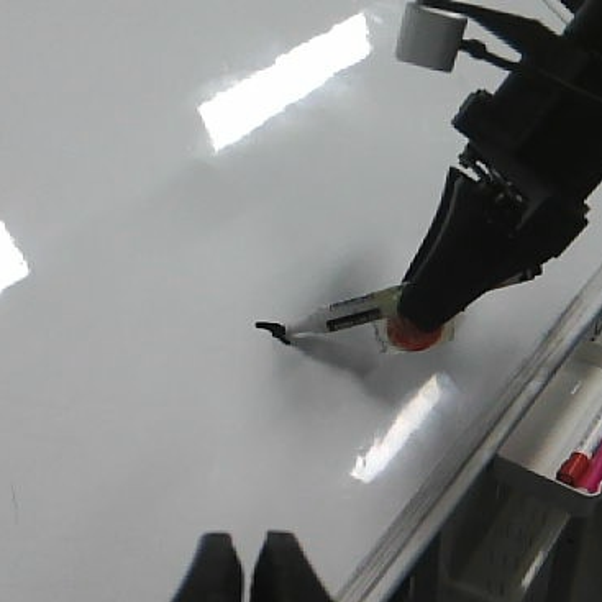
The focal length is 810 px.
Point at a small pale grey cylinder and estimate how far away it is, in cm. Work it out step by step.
Pixel: (433, 35)
Endpoints: (401, 28), (460, 46)
Apparent size = √((460 - 401)² + (46 - 28)²) = 62 px
Real size ≈ 2.6 cm
Depth = focal length · real size / apparent size = 810 · 2.6 / 62 = 34.0 cm
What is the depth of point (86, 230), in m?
0.402
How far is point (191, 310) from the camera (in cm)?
40.9
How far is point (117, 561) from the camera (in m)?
0.335
